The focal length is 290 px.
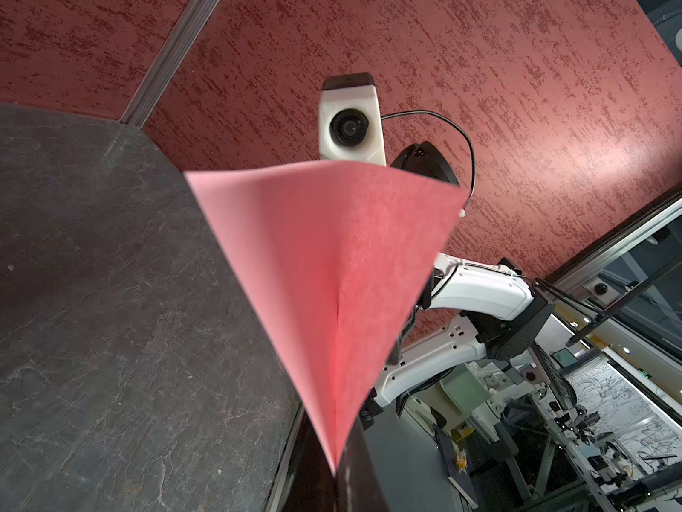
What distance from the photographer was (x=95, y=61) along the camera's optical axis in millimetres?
572

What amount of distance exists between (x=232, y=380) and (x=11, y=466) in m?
0.26

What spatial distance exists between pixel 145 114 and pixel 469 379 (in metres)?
1.13

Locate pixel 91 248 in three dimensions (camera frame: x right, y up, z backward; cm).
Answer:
(-38.4, 1.1, -43.2)

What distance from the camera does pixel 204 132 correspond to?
2.436 ft

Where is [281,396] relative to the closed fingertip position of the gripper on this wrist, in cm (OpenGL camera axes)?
(-11.0, -19.5, -43.8)

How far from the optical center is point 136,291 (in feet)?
1.47

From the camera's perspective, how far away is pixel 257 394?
0.50 meters

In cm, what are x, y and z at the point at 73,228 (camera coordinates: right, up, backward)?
(-40.9, 3.9, -42.8)

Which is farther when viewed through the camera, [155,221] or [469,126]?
[469,126]

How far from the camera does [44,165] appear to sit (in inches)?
18.06

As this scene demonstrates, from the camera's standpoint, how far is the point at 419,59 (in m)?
0.64

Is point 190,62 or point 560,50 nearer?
point 560,50

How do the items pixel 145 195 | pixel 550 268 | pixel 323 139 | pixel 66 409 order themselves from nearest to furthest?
pixel 323 139 < pixel 66 409 < pixel 145 195 < pixel 550 268

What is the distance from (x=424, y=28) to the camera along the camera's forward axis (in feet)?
2.04

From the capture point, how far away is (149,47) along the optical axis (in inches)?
25.30

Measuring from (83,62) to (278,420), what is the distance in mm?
745

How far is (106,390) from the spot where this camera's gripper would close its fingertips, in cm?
37.9

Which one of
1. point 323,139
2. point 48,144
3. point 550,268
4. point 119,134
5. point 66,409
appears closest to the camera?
point 323,139

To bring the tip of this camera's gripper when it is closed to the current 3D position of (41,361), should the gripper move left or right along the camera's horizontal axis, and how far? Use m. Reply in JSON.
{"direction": "left", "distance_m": 0.327}

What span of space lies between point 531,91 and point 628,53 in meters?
0.18

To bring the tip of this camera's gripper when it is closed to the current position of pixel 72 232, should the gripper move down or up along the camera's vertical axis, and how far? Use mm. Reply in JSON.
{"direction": "up", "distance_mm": 83}

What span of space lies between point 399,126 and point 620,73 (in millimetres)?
453

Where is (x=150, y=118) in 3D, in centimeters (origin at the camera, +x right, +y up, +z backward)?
(-50.7, 34.2, -74.9)

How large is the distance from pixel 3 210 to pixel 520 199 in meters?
0.94

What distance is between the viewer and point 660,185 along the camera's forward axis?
0.65m

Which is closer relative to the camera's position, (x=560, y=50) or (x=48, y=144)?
(x=48, y=144)
